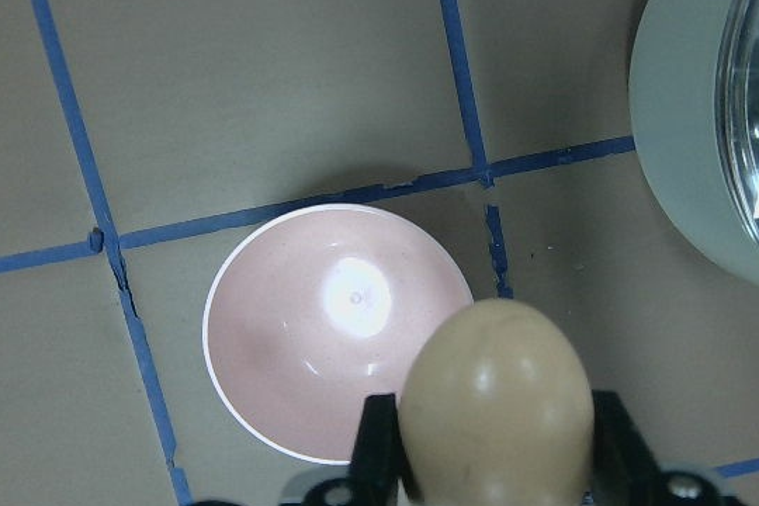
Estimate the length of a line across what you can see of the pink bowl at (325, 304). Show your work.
Actual size ≈ 14.1 cm
Opposite edges: (239, 421), (398, 217)
Size in pixels = √((398 - 239)² + (421 - 217)²) = 259 px
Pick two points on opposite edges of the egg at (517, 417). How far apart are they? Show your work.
Actual size ≈ 4.3 cm
Opposite edges: (399, 417), (593, 417)
Size in pixels = 593 - 399 = 194 px
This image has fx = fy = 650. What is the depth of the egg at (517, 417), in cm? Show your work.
Depth = focal length · actual size / size in pixels = 650 · 4.3 / 194 = 14.4 cm
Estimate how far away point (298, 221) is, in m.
0.356
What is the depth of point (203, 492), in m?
0.438
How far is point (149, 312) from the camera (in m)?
0.415
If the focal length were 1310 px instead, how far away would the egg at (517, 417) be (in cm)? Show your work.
Depth = focal length · actual size / size in pixels = 1310 · 4.3 / 194 = 29.0 cm
